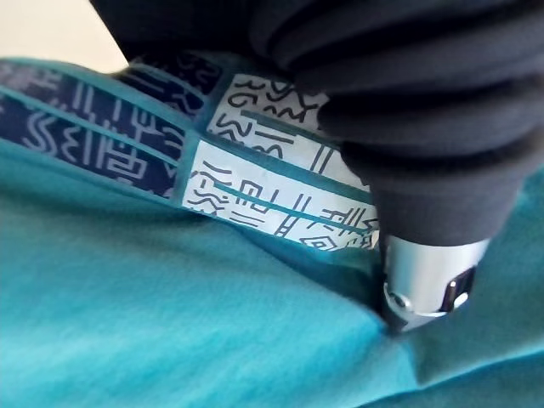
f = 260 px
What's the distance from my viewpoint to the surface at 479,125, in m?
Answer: 0.060 m from the camera.
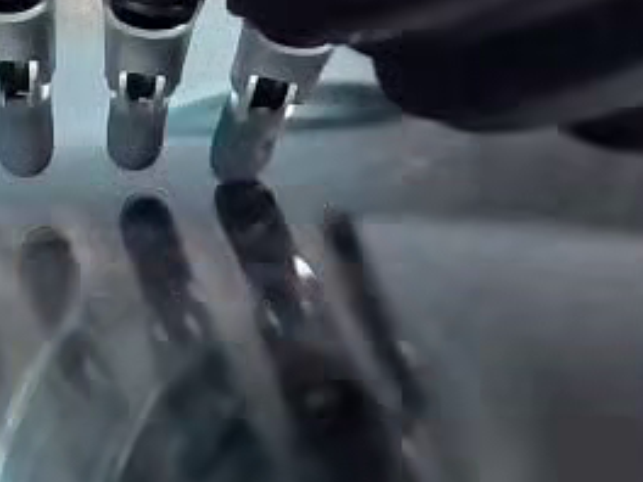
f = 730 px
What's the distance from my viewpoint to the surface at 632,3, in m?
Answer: 0.073 m from the camera.
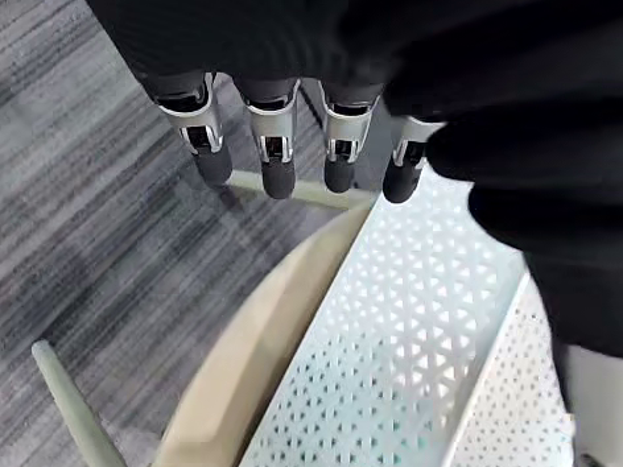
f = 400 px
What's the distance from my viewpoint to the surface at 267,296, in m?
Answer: 0.260 m from the camera.
